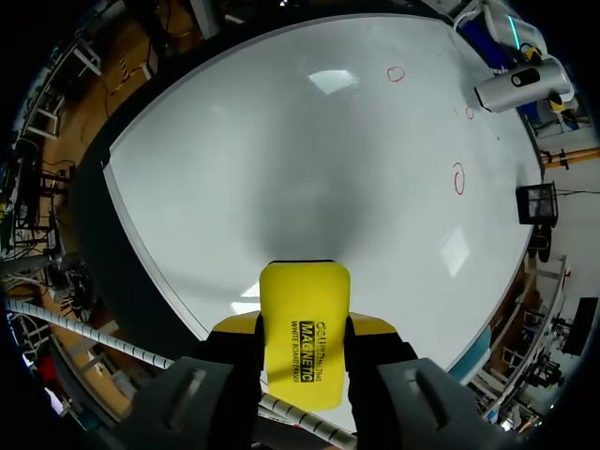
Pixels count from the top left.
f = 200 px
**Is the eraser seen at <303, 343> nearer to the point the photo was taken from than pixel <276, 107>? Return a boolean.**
True

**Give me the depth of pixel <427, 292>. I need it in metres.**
I'd say 0.191 m.

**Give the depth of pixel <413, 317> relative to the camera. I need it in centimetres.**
Its depth is about 19.0 cm.

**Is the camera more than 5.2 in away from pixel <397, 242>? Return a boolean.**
True

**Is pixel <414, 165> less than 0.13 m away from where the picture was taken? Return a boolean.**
False

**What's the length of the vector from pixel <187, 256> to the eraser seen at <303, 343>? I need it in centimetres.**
Approximately 13.6 cm.

